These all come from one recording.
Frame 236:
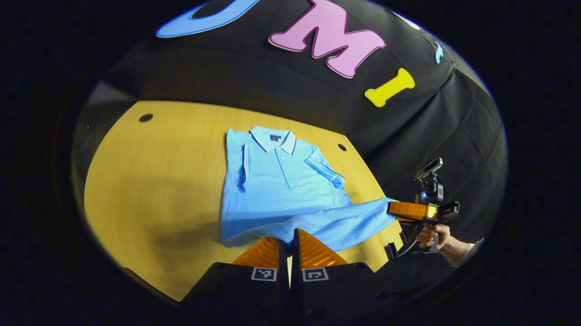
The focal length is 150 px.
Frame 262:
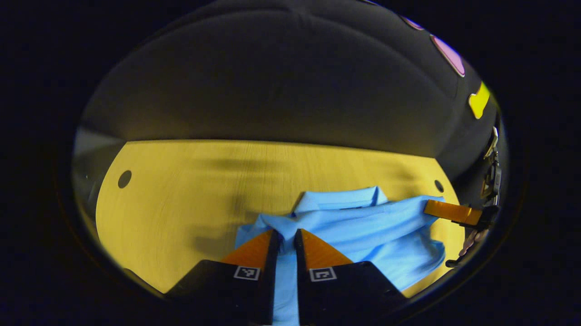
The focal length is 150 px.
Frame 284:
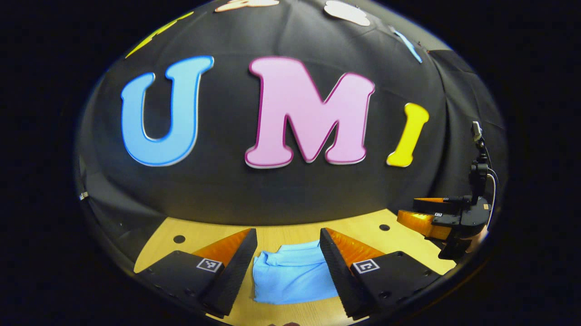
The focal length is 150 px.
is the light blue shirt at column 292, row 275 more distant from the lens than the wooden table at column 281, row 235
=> no
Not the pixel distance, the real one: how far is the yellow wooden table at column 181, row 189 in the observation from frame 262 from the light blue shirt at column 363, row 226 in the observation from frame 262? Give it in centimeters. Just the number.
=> 32.7
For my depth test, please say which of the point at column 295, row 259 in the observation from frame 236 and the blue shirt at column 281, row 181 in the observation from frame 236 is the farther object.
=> blue shirt at column 281, row 181 in the observation from frame 236
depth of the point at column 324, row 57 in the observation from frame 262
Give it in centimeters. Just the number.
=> 11.3
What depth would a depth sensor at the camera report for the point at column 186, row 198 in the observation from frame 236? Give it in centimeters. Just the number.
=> 22.7
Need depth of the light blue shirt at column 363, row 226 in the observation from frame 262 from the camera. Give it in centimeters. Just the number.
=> 18.0
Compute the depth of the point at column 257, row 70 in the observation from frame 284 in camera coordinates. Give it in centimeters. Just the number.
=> 24.5
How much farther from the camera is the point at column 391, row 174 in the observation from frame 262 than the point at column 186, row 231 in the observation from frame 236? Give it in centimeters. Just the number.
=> 17.0
